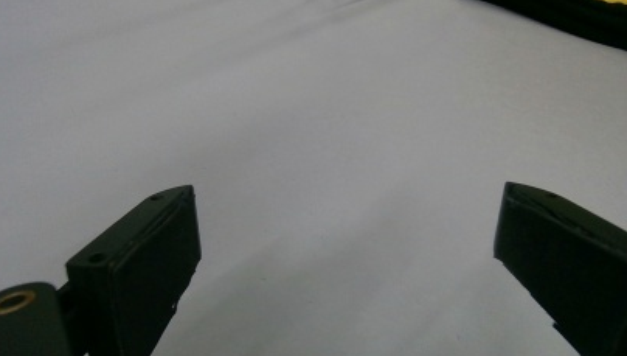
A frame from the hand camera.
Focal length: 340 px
Question: If I'm looking through this camera, how far away is the spot at (491, 142)? Give it in cm. Reply in plain English.
Answer: The distance between the lens and the spot at (491, 142) is 17.4 cm.

Question: How far off is the spot at (543, 6) from whoever took this picture? Give it in cm. Reply in plain English.
Answer: The spot at (543, 6) appears at a camera distance of 23.8 cm.

Question: For this photo, is the spot at (169, 229) or the spot at (477, 80) closer to the camera? Reply in plain English.
Answer: Between the spot at (169, 229) and the spot at (477, 80), the one closer to the camera is the spot at (169, 229).

Question: I'd like the distance from the camera to the spot at (267, 117). Give it in cm. Reply in plain English.
Answer: The estimated depth of the spot at (267, 117) from the camera is 17.4 cm.

Question: How far off is the spot at (121, 128) from whoever took this picture? Give it in cm. Reply in plain English.
Answer: Relative to the camera, the spot at (121, 128) sits at a depth of 16.5 cm.

Question: What is the depth value of the spot at (391, 11)? Give it in cm. Reply in plain English.
Answer: From the viewpoint of this photo, the spot at (391, 11) is 23.8 cm away.

